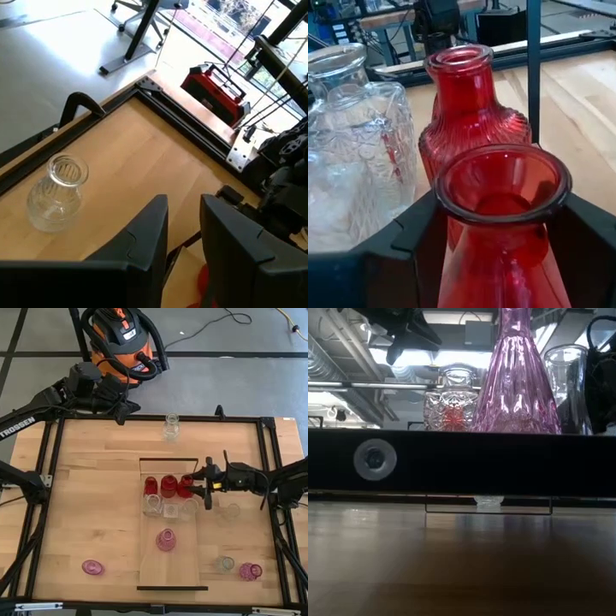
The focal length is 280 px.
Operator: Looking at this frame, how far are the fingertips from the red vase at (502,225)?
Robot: 32 mm
